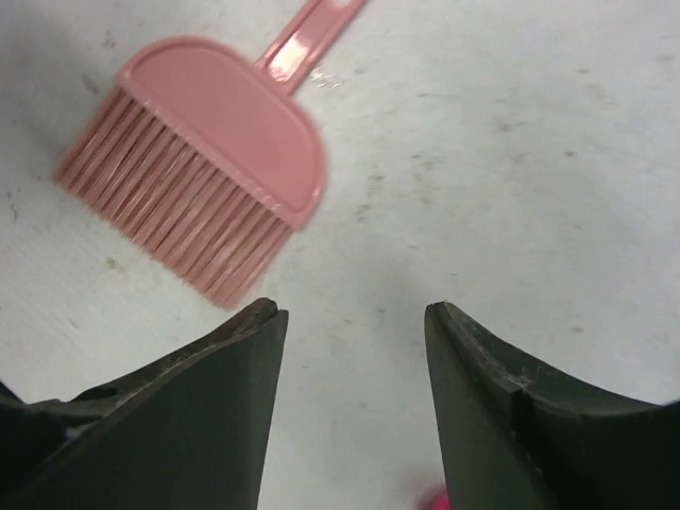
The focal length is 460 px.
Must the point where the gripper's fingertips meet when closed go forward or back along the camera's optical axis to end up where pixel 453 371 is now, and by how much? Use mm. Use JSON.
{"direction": "back", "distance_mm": 38}

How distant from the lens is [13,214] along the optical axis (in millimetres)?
258

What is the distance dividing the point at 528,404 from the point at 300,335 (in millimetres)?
214

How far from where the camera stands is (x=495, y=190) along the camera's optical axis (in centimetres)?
26.0

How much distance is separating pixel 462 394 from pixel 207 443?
0.06 meters

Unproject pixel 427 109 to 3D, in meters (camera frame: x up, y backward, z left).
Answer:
(0.080, -0.251, -0.048)

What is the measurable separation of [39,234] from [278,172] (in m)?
0.14

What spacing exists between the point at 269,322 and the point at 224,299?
0.481 ft

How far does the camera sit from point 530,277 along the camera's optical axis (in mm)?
269

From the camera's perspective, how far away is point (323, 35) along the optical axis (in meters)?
0.24

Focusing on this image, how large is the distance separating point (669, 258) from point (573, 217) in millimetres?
68

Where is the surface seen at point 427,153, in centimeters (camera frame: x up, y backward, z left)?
(5.7, -25.5, -4.9)

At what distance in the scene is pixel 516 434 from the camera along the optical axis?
68 mm

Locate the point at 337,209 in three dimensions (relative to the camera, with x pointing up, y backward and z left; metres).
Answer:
(0.025, -0.260, 0.001)

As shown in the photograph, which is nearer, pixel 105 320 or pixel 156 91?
pixel 156 91

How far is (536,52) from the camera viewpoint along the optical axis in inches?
9.71

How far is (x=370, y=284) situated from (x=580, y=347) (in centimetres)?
13.7

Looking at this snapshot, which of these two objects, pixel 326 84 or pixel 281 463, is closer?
pixel 326 84

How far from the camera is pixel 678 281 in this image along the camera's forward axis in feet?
0.89

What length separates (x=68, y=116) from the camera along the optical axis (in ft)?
0.82

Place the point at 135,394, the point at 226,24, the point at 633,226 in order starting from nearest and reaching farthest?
the point at 135,394 → the point at 226,24 → the point at 633,226

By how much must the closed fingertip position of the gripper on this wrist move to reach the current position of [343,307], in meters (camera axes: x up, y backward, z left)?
(-0.013, -0.121, 0.002)

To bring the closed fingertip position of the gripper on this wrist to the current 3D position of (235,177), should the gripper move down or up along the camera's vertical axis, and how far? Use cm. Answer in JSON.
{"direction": "up", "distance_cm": 6.0}

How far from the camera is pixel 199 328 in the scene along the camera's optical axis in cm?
27.1

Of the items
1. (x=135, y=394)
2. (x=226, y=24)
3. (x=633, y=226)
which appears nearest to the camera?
(x=135, y=394)

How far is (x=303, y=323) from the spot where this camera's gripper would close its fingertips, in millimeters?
127
